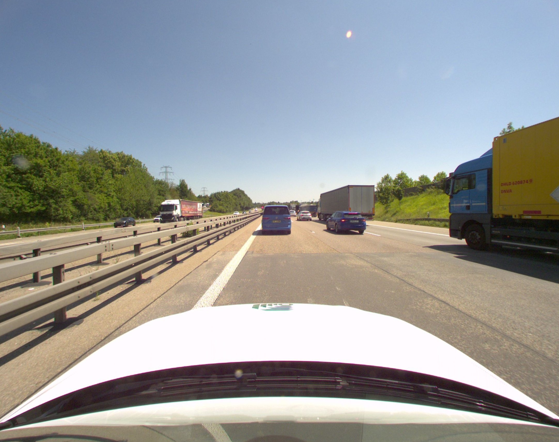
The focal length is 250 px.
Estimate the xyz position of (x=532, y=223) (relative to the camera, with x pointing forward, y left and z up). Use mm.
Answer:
(8389, -8047, -66)

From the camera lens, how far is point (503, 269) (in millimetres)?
6535

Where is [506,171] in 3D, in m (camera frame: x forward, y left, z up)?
(8.46, -7.38, 1.59)

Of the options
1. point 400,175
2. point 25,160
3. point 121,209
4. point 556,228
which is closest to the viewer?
point 556,228

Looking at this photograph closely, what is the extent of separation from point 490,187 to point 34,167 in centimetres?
4570

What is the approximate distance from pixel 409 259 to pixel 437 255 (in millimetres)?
1524

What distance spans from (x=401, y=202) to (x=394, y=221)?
52.7 ft

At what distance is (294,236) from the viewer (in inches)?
575

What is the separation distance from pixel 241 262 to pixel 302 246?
3789 millimetres

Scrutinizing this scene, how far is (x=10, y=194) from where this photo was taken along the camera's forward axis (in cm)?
2656

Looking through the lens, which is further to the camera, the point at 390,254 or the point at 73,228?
the point at 73,228

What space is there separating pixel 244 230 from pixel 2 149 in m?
31.9

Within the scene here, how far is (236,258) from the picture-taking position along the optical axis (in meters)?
7.95

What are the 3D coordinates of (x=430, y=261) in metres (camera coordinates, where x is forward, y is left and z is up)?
(7.58, -4.36, -1.13)

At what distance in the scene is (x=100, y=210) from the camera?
4522cm

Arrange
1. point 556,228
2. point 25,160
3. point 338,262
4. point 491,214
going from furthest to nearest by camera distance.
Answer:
point 25,160 → point 491,214 → point 556,228 → point 338,262

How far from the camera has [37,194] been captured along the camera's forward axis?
103ft

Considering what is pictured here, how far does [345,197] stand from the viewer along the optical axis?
25675mm

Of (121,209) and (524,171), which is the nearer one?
(524,171)

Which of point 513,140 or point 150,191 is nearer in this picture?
point 513,140

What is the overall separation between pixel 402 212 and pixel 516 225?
32.3 metres

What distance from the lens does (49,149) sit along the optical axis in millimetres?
34579

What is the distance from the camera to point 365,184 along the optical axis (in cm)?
2444
